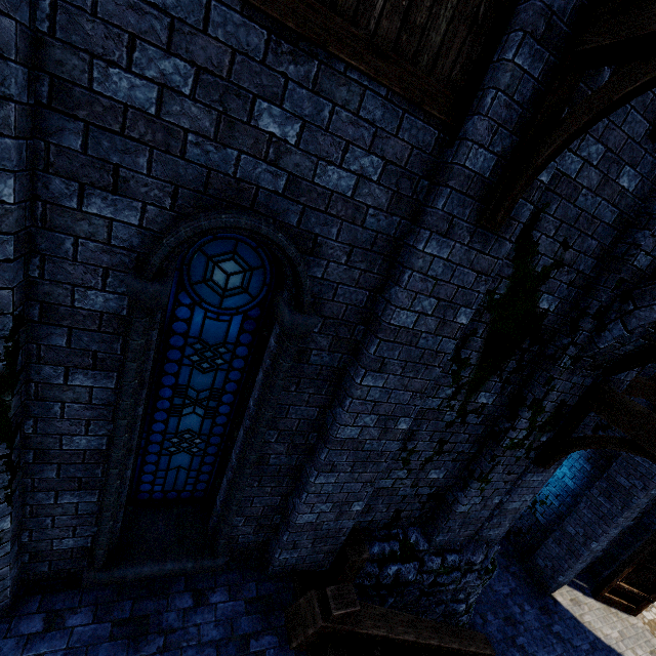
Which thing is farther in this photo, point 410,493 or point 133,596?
point 410,493

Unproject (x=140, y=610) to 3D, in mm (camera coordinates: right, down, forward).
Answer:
(-2213, 3341, 3881)

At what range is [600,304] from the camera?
4.17m

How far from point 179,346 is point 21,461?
5.44ft

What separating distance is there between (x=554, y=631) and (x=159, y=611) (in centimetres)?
1050

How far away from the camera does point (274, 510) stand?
14.7 ft

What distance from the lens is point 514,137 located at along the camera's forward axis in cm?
273

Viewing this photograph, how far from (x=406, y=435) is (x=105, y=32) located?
485 centimetres

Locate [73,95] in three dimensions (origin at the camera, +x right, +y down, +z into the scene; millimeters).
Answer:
(-1571, -1432, 2023)

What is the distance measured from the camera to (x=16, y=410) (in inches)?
104

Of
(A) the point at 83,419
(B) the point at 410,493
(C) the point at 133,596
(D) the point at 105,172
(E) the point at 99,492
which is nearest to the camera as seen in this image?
(D) the point at 105,172

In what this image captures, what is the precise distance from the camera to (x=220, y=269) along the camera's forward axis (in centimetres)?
321

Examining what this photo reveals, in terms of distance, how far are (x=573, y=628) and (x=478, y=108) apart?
43.1 ft

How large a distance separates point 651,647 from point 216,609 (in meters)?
13.1

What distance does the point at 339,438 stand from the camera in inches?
149

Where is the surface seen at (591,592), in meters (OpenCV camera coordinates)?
(8.26, 8.29, 10.27)

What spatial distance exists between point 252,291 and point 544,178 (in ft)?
9.74

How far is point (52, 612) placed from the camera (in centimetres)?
361

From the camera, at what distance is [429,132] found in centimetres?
278

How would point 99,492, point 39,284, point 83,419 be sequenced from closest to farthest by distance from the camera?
point 39,284 < point 83,419 < point 99,492

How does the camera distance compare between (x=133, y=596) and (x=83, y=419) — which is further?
(x=133, y=596)

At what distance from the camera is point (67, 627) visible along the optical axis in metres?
3.54

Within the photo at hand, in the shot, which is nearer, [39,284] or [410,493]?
[39,284]
